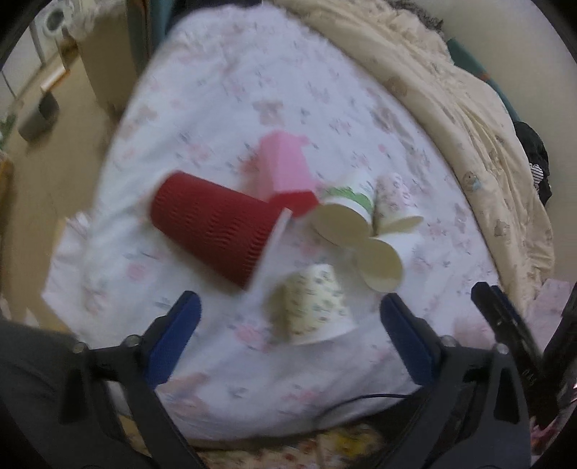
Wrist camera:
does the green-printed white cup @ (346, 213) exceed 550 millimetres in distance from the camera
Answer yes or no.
no
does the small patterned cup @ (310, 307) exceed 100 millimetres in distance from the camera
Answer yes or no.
yes
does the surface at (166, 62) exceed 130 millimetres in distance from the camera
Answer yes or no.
yes
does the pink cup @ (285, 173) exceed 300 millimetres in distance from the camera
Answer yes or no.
no
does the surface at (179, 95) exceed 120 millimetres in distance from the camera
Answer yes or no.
yes
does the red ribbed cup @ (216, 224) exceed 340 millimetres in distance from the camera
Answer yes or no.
no
